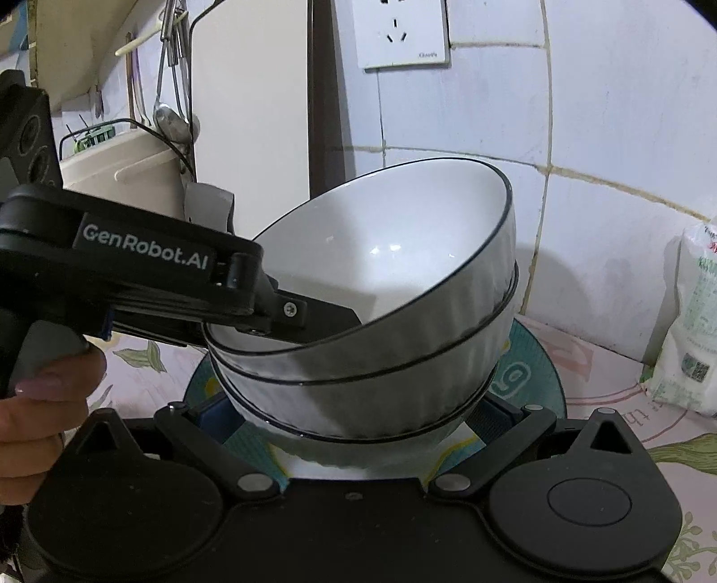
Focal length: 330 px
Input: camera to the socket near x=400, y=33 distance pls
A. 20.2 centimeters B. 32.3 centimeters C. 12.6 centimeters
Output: A
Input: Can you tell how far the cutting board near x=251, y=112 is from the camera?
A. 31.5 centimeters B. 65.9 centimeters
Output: A
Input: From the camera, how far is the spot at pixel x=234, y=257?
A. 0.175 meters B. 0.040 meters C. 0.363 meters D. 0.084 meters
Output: D
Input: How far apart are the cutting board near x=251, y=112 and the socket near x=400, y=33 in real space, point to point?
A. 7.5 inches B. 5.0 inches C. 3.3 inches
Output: A
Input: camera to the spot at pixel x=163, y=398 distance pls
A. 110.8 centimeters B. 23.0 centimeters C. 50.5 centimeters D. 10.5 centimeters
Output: B
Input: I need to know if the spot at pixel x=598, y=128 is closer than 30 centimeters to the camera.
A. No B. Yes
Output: B
